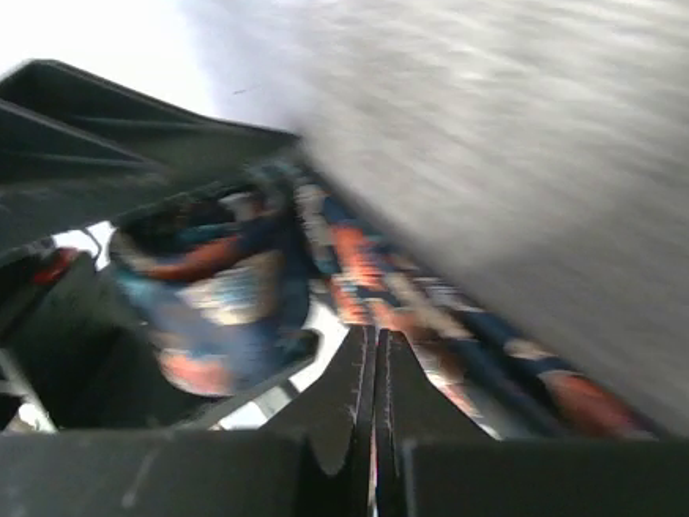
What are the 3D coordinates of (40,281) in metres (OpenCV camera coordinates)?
(-0.098, 0.007, 0.205)

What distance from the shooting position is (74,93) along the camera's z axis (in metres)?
0.18

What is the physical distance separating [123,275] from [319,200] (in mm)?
58

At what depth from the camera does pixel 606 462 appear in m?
0.03

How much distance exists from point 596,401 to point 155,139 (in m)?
0.13

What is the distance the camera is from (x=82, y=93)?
0.18 meters

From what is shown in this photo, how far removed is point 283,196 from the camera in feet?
0.60

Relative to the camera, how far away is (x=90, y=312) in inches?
8.70

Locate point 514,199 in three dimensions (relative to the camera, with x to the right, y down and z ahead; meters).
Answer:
(0.031, -0.011, 0.109)

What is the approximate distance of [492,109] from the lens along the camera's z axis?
0.340ft

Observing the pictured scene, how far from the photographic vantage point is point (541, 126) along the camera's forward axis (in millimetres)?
96

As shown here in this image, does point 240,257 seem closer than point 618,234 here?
No

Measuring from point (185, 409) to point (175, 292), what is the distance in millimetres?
53

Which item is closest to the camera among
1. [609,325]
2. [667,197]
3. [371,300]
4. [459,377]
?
[667,197]

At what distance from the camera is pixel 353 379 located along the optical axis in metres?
0.11

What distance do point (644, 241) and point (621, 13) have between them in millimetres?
33

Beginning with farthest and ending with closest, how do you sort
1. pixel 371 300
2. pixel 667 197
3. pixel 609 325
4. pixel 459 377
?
pixel 371 300, pixel 459 377, pixel 609 325, pixel 667 197

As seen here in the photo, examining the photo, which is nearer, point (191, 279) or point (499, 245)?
point (499, 245)

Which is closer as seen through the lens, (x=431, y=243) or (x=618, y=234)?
(x=618, y=234)

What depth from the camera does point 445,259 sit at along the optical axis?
14.1cm

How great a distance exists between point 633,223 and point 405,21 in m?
0.06

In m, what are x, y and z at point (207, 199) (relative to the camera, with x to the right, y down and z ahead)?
(-0.039, -0.017, 0.181)

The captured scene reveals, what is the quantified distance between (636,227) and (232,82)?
156 millimetres
